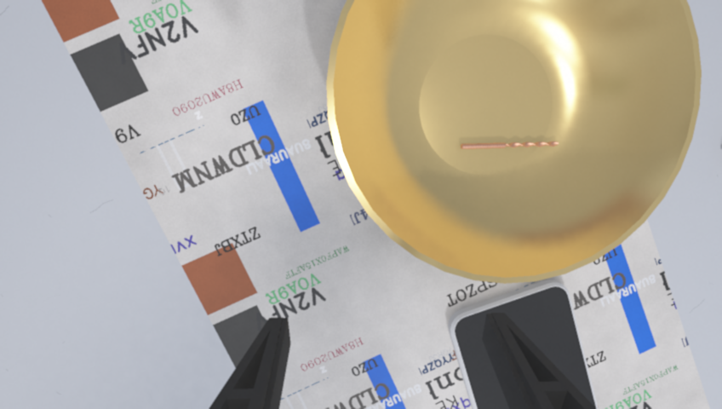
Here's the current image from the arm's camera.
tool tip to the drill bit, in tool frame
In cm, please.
right by 7.4, then up by 2.2, then forward by 11.4
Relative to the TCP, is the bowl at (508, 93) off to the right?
Yes.
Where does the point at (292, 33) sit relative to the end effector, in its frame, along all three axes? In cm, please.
left by 4.2, then up by 7.8, then forward by 13.5
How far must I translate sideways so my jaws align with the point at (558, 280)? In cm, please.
right by 11.4
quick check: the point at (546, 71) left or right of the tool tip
right
